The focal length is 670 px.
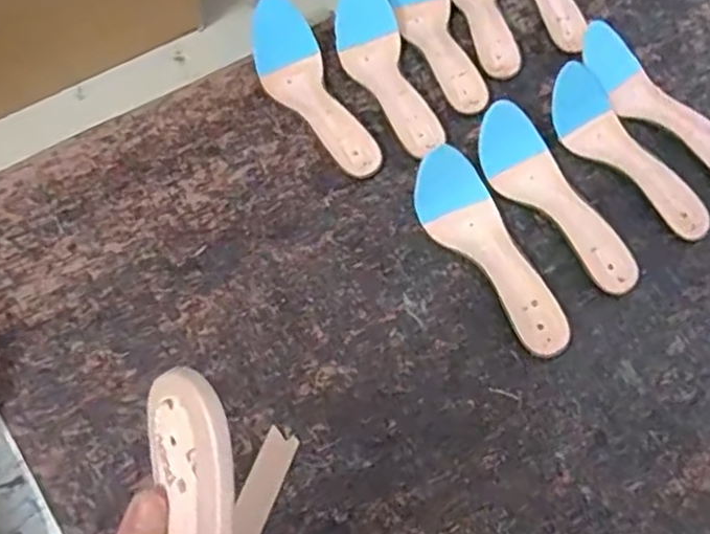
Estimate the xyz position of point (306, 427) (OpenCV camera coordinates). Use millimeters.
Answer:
(-40, 137, 579)

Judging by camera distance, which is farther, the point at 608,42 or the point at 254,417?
the point at 608,42

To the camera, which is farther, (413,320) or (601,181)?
(601,181)

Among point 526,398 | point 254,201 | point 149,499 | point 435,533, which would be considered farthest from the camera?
point 254,201

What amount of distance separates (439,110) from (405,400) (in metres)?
0.338

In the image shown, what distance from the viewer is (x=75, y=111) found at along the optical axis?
0.739 meters

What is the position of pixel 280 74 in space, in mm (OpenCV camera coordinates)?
(-82, -215, 750)

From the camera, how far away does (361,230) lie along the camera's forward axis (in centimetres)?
67.5

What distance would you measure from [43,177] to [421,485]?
1.561 ft

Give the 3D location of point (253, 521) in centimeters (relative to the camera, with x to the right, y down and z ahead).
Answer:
(-8.0, 20.2, 54.1)

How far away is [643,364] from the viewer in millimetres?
619

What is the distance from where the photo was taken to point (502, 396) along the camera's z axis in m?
0.599

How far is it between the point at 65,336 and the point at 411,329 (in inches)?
12.28

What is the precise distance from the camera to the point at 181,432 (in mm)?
295

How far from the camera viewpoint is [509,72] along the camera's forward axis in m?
0.781

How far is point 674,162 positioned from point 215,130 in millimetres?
503

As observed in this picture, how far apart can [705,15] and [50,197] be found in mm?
811

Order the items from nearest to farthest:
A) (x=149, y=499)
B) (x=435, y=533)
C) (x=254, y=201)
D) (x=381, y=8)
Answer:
1. (x=149, y=499)
2. (x=435, y=533)
3. (x=254, y=201)
4. (x=381, y=8)

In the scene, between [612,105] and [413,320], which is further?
[612,105]

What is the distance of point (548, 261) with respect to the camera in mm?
669

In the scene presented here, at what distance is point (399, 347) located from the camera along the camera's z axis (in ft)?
2.019

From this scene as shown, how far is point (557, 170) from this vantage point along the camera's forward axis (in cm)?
68.9

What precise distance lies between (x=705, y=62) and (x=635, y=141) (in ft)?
0.598
